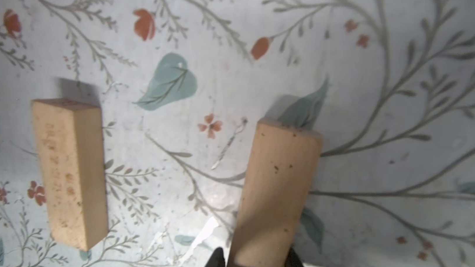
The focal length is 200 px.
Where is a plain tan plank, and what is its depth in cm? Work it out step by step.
Position in the image: (286, 148)
Opposite edges: (240, 201), (299, 219)
Size in the image = sqrt((299 - 240)**2 + (219 - 201)**2) = 62 px
True size ~ 2.4 cm
Depth = focal length * true size / size in the image = 200 * 2.4 / 62 = 7.7 cm
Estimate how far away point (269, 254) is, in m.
0.09
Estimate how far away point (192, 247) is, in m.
0.11
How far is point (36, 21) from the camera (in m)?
0.10
